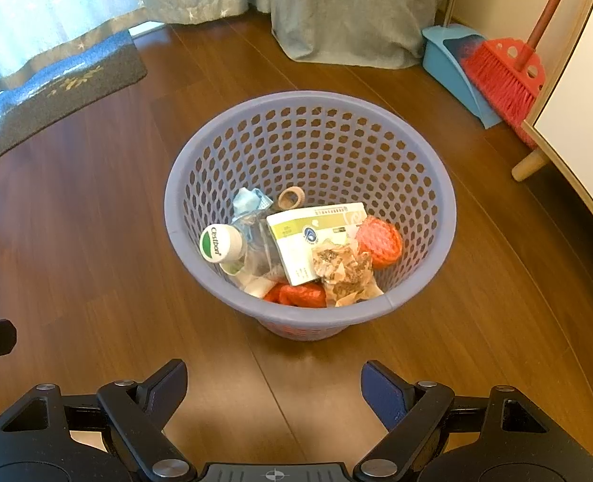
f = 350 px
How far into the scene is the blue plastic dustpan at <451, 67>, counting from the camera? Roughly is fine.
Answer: Approximately 25in.
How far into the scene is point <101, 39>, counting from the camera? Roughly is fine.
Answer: Approximately 30in.
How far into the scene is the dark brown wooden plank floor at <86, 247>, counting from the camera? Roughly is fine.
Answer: Approximately 19in.
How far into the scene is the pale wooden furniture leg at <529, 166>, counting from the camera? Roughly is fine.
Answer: Approximately 20in.
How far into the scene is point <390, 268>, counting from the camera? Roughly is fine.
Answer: Approximately 14in.
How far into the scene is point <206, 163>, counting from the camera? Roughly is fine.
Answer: Approximately 13in.
